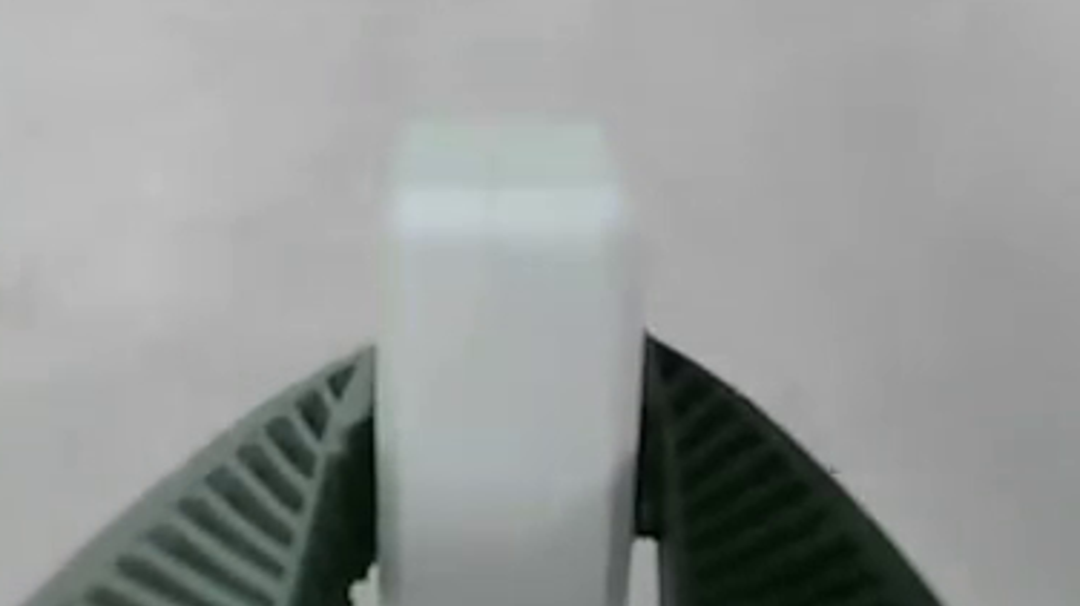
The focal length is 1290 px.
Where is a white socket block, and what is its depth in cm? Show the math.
Pixel: (512, 331)
Edge pixels: (377, 440), (636, 440)
Size in the image = 636 - 377 = 259 px
Real size ≈ 2.1 cm
Distance from the camera = focal length * real size / size in the image = 1290 * 2.1 / 259 = 10.5 cm
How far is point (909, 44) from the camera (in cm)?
14.4
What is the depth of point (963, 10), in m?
0.142
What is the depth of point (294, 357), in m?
0.159
